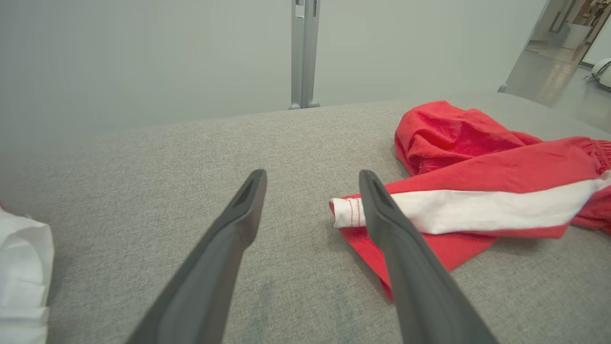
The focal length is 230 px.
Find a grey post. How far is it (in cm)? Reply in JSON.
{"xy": [307, 54], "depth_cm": 63.2}
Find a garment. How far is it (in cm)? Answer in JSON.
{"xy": [477, 177], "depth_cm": 18.8}
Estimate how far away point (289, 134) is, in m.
0.301
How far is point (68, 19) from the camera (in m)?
0.406
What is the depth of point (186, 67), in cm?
53.5
